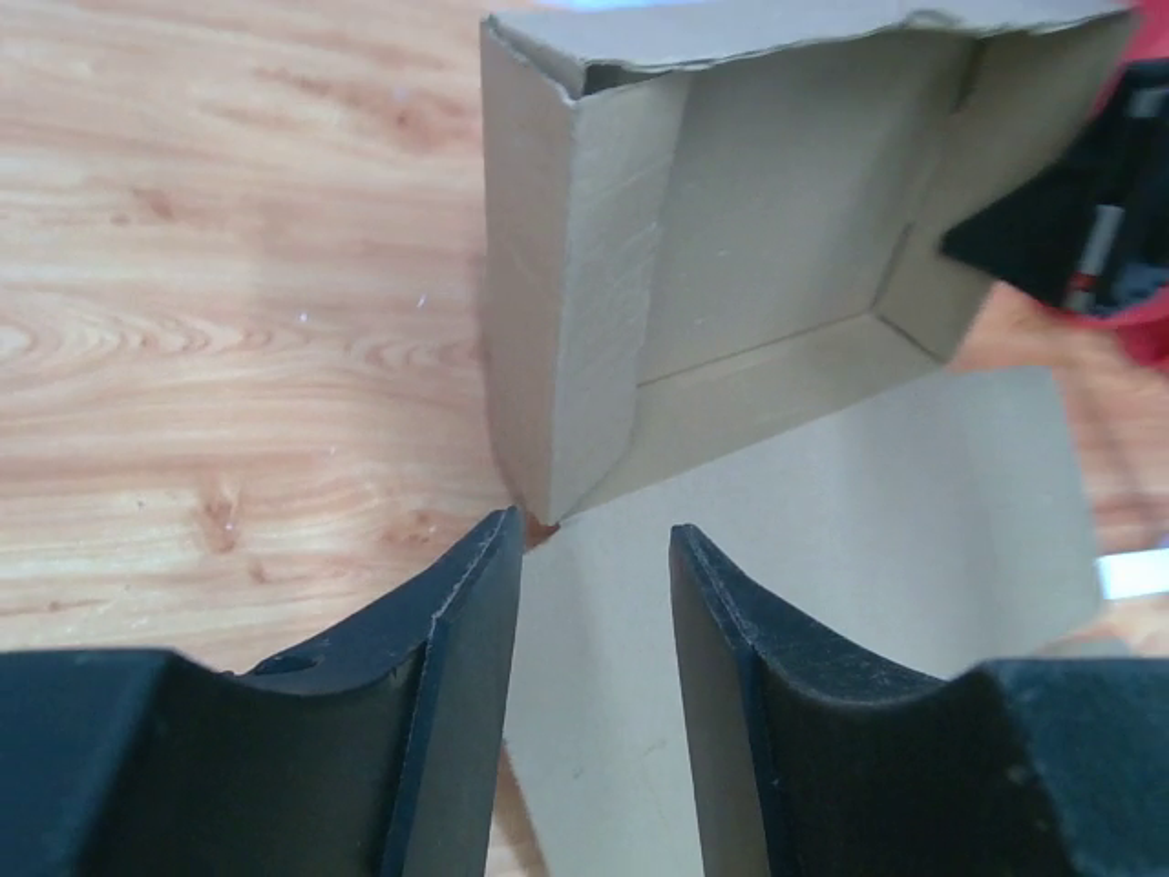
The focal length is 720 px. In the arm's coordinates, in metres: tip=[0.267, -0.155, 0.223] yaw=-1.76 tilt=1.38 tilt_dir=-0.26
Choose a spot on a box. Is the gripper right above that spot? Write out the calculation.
Box: pixel (727, 183)
Where the gripper would land: (434, 690)
Offset right in the image ~ 0.075 m
Offset up in the image ~ 0.188 m
Image right, in the arm's axes = (cos(yaw), sin(yaw)) = (cos(-1.76), sin(-1.76)) = (-0.188, -0.982)
Image up, in the arm's axes = (-sin(yaw), cos(yaw)) = (0.982, -0.188)
Move = offset right * image right + offset up * image up = 0.075 * (-0.188, -0.982) + 0.188 * (0.982, -0.188) = (0.171, -0.109) m
Target = tip + move = (0.267, -0.155) + (0.171, -0.109) = (0.438, -0.264) m
Length of the move = sqrt(0.171**2 + (-0.109)**2) = 0.203 m
Lined up (within 0.02 m)? 0.203 >= 0.02, so no
